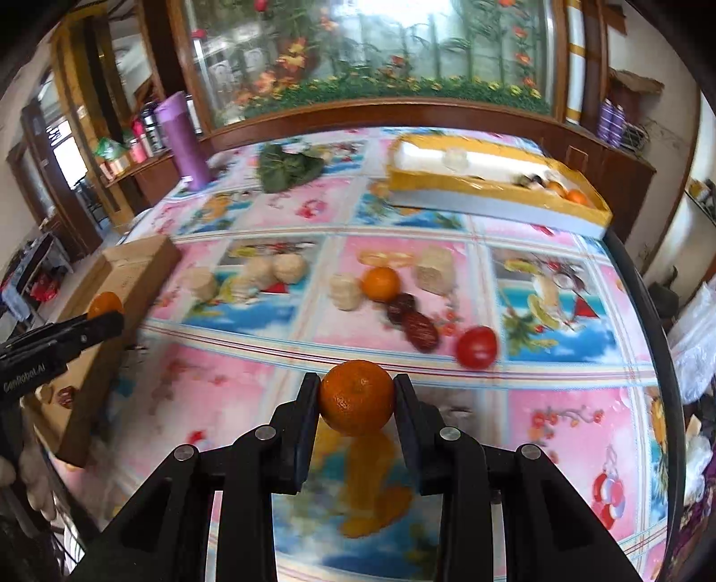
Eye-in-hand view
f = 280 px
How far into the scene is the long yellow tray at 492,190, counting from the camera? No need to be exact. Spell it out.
Two hundred forty-six millimetres

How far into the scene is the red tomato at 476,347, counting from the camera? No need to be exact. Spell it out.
One hundred sixty millimetres

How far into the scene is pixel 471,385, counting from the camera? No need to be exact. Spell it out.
One hundred sixty-seven millimetres

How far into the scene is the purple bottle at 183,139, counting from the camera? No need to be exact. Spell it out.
Three hundred eighty-six millimetres

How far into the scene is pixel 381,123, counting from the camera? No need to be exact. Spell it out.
One thousand twenty-five millimetres

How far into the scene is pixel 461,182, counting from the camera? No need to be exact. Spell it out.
Two hundred fifty millimetres

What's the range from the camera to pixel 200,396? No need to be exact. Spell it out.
One hundred eighty-four millimetres

